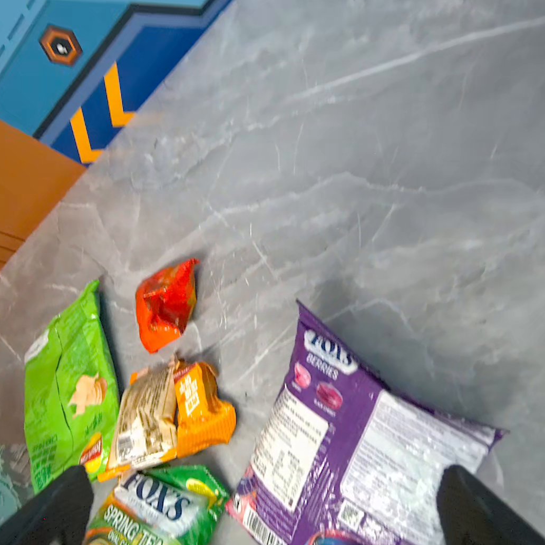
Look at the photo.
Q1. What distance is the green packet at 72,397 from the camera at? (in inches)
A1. 16.0 in

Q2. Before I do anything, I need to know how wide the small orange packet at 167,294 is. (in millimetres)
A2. 54 mm

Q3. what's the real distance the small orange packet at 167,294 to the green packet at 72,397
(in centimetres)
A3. 18.3 cm

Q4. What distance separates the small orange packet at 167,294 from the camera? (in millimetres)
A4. 338 mm

